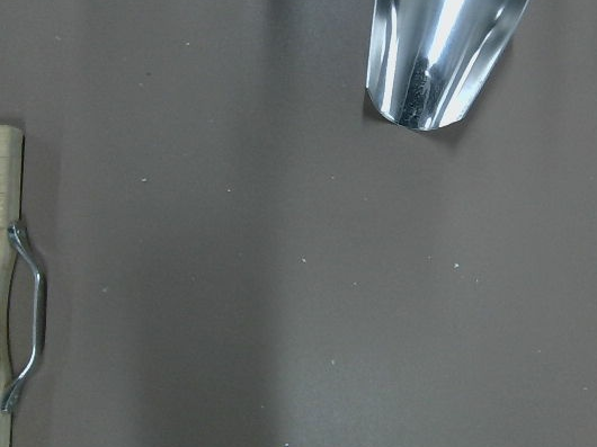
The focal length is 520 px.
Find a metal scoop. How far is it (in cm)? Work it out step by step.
Pixel: (446, 19)
Opposite edges: (374, 9), (515, 27)
Size in the image = sqrt((515 - 374)^2 + (27 - 9)^2) = 142 px
Actual size ≈ 9.3 cm
Depth = focal length * actual size / size in the image = 520 * 9.3 / 142 = 34.1 cm
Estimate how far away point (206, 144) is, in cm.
35.1
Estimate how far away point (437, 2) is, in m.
0.344
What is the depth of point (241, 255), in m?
0.347
